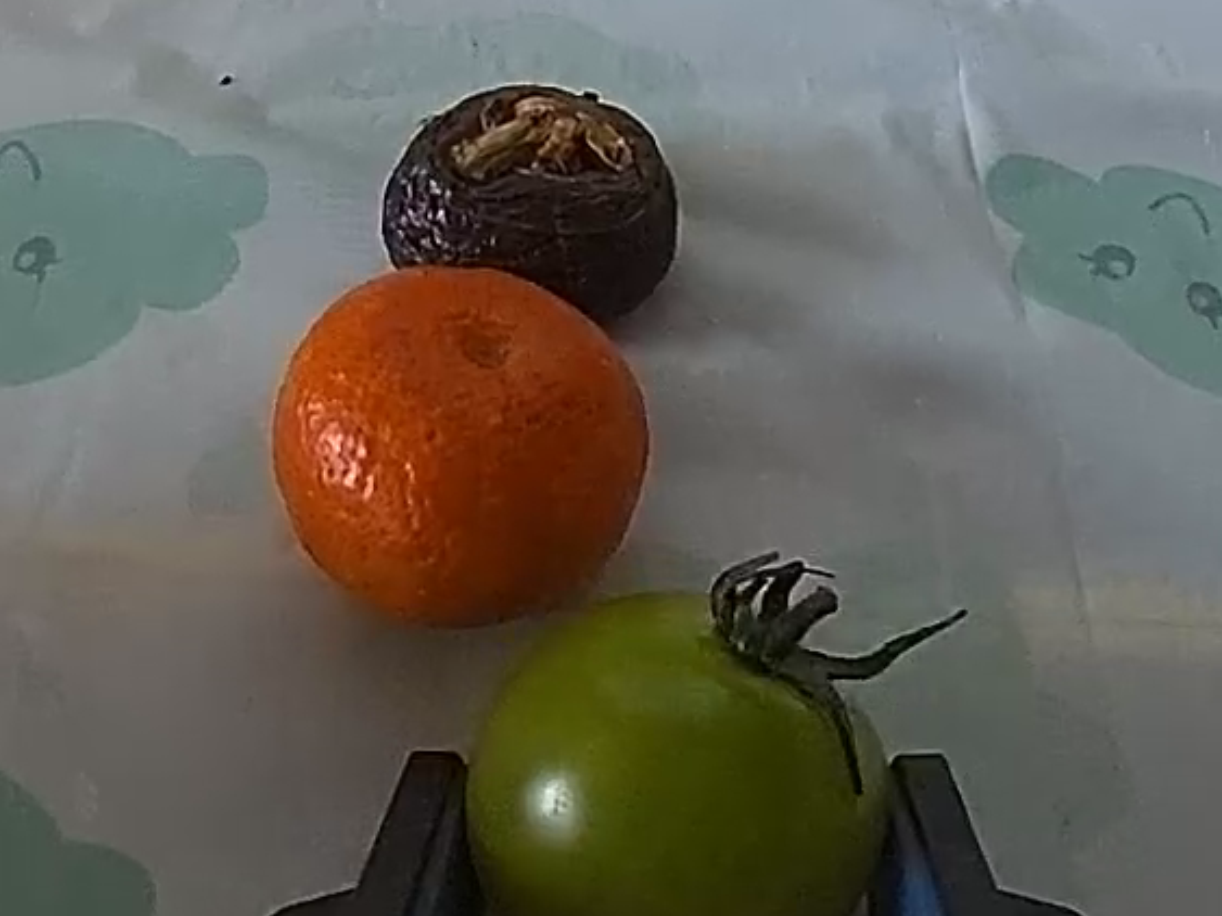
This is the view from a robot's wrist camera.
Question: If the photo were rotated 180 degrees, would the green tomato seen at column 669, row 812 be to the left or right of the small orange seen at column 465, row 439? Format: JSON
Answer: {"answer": "left"}

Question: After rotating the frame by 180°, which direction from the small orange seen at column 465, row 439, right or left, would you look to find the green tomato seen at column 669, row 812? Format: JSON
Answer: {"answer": "left"}

